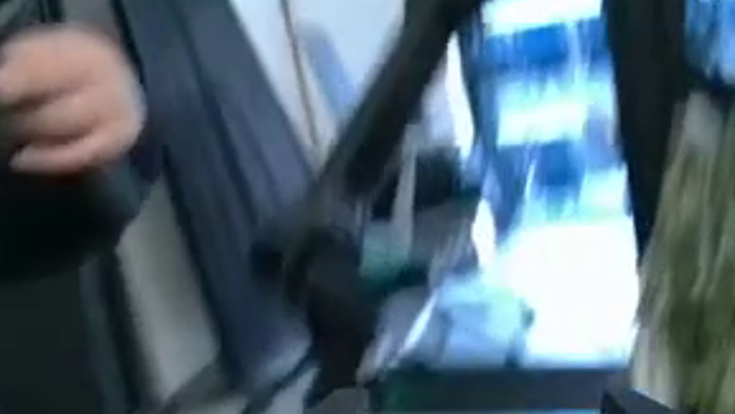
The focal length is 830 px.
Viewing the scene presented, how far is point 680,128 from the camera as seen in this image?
17.72 inches

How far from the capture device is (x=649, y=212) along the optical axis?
0.463 m

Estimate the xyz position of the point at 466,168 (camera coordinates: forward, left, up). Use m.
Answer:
(2.493, -0.303, 0.111)

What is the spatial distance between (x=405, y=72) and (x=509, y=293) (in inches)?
98.82

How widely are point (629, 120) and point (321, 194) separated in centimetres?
22.1

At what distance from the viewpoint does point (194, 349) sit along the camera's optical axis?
9.388ft

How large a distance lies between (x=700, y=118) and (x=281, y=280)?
0.304 m

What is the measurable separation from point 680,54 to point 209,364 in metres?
2.633

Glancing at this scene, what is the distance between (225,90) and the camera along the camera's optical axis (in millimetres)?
2777

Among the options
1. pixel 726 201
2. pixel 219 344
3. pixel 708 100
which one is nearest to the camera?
pixel 726 201

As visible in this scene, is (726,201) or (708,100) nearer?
(726,201)

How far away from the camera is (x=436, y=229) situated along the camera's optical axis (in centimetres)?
252.3

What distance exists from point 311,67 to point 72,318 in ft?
4.004

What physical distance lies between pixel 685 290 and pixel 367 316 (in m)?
0.292

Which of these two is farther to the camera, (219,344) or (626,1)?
(219,344)

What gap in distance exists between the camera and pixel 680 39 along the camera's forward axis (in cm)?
44.5

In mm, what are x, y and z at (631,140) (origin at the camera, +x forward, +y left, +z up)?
(464, -151, 37)

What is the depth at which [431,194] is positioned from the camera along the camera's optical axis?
248.7 centimetres

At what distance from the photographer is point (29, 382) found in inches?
99.90

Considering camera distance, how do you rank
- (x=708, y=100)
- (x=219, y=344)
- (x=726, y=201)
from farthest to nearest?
(x=219, y=344) > (x=708, y=100) > (x=726, y=201)

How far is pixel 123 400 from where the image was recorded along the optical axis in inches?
103.09

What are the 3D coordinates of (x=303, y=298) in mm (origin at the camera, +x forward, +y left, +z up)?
(592, 44, -66)
